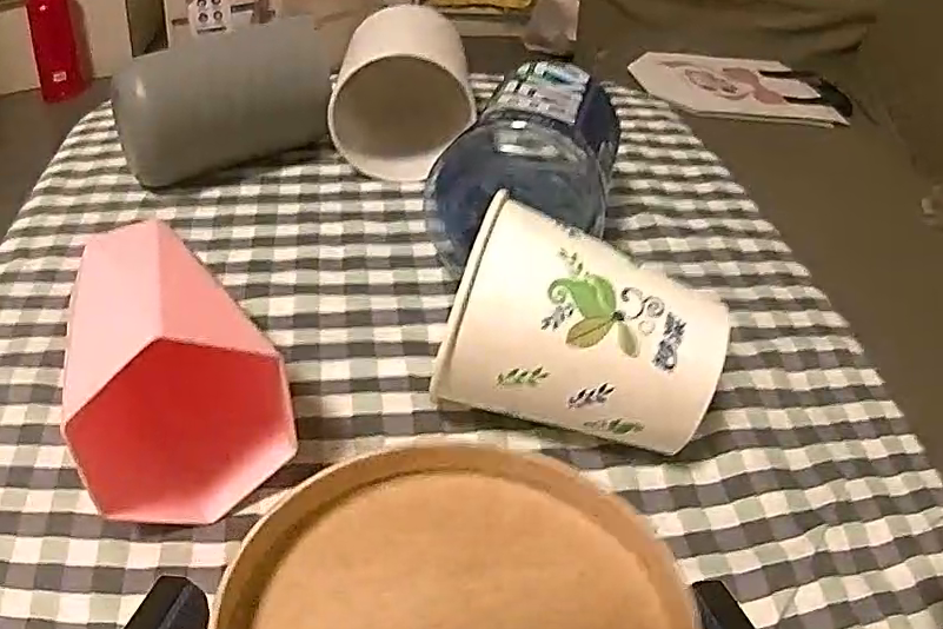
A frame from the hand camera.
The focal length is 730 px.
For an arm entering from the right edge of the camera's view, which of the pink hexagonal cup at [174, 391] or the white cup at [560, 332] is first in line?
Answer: the white cup
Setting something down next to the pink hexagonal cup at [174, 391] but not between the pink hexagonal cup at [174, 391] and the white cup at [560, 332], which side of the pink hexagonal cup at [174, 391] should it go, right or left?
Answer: left
